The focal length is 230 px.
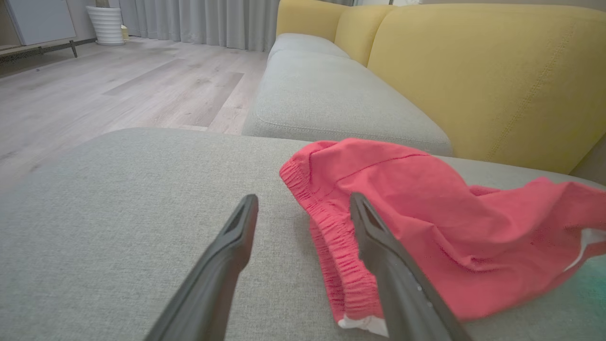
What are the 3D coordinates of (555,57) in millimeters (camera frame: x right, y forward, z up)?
(532, 467, 240)

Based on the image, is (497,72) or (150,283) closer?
(150,283)

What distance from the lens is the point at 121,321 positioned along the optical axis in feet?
0.480

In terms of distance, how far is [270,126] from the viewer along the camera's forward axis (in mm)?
564

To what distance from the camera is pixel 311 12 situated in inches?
96.19

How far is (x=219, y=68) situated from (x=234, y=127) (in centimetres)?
133.7

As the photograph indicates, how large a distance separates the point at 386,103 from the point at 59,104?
1675 mm

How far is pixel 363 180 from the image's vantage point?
191 millimetres

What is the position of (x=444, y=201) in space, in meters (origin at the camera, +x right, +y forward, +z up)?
(0.110, 0.179, -0.025)

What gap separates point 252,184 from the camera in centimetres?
27.9

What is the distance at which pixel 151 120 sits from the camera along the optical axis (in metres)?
1.205

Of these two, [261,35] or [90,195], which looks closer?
[90,195]

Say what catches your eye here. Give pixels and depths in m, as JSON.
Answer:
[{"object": "yellow backrest", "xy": [488, 79], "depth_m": 0.599}]

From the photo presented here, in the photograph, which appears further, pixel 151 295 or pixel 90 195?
pixel 90 195

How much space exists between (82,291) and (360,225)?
8.15 inches

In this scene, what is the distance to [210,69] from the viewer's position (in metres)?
2.212

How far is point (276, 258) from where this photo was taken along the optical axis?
0.199 m

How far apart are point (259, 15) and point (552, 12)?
135.23 inches
